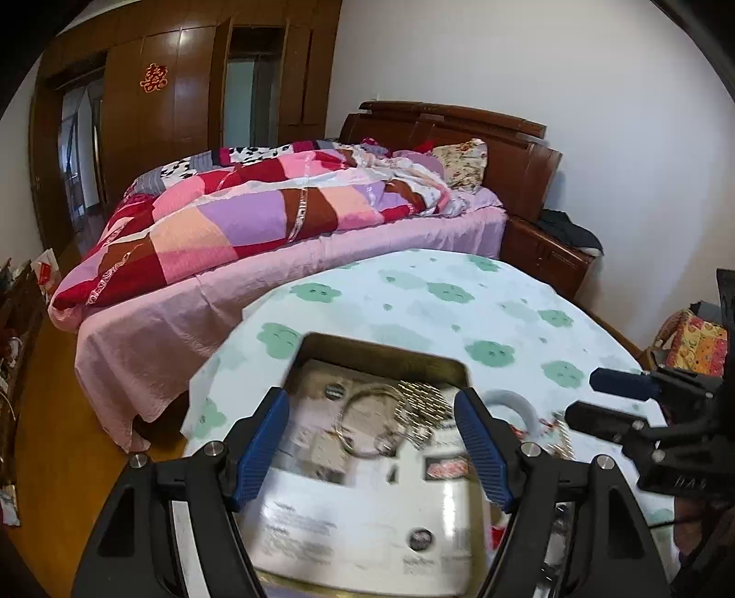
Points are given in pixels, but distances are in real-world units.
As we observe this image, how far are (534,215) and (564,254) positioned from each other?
0.323 m

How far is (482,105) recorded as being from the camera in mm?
1490

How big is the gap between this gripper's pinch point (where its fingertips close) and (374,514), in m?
0.109

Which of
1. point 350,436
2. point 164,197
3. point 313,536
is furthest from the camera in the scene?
point 164,197

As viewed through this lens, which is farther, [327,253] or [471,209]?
[471,209]

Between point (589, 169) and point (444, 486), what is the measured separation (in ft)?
6.131

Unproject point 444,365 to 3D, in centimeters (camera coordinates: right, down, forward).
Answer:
(6.7, 4.3, 24.7)

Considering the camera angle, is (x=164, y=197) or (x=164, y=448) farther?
(x=164, y=197)

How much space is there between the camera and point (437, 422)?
0.765 feet

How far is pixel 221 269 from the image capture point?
0.663 m

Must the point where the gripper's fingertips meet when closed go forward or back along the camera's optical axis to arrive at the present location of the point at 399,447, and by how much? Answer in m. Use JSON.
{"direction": "forward", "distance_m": 0.083}

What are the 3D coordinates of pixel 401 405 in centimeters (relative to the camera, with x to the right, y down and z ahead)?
(2.8, 8.0, 24.7)

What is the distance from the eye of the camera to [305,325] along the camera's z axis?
0.313 metres

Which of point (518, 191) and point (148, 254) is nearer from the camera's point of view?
point (148, 254)

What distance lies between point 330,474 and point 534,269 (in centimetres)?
153.6

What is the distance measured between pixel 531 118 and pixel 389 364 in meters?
1.962

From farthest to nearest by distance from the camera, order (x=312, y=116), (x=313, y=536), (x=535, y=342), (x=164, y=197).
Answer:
(x=312, y=116)
(x=164, y=197)
(x=535, y=342)
(x=313, y=536)

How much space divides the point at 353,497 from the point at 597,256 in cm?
166.0

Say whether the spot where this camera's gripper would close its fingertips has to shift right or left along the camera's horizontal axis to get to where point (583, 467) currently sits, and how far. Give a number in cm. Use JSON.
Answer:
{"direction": "right", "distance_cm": 6.7}

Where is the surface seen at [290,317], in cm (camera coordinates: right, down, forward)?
(-9.3, 0.1, 32.0)

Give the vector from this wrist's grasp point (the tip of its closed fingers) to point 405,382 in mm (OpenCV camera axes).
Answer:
(34, 28, 133)

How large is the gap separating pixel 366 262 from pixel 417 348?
0.186m

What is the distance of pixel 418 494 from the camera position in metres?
0.181

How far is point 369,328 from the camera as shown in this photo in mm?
328

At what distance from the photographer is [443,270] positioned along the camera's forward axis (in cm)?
44.9

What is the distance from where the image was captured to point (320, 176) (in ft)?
3.346

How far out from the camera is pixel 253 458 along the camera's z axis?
0.243 ft
